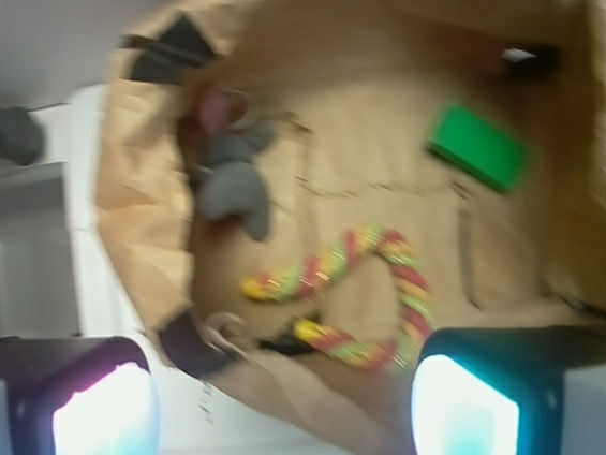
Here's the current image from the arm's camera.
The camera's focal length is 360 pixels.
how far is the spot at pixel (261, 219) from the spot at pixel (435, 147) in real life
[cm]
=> 12.2 cm
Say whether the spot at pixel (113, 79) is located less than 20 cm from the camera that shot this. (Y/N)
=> Y
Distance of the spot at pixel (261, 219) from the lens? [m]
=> 0.225 m
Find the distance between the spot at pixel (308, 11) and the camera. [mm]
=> 196 mm
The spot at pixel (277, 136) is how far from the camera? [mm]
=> 241 mm
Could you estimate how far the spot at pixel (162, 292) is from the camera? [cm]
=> 12.4 cm
